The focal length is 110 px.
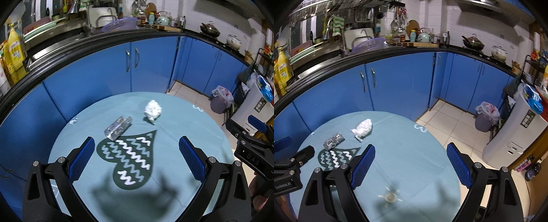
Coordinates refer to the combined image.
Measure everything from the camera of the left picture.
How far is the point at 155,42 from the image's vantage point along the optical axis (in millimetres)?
536

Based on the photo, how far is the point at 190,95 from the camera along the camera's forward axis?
4.336ft

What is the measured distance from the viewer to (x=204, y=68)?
1.104 meters

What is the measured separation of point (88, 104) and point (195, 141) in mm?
384

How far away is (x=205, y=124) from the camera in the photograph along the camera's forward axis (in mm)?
289

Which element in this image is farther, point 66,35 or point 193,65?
point 193,65

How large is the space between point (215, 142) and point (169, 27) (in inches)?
32.50

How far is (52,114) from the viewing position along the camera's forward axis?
25.1 cm

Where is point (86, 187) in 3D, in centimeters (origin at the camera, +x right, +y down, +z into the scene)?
(-11.2, 17.4, 16.7)

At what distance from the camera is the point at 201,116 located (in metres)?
0.313

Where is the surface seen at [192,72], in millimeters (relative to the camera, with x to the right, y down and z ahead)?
(772, -526, 1262)

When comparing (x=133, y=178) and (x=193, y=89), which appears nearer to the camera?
(x=133, y=178)

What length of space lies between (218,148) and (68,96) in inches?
19.15

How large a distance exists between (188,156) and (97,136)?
0.234 metres

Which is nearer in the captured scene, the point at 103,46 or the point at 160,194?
the point at 160,194

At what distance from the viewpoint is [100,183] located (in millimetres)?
178

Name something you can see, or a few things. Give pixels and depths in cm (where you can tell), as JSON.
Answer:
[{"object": "light blue cloth", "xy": [188, 123], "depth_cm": 29.4}, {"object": "crumpled white paper wad", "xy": [153, 109], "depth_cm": 29.2}, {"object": "crushed clear plastic wrapper", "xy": [118, 128]}]

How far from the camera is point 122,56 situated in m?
0.399
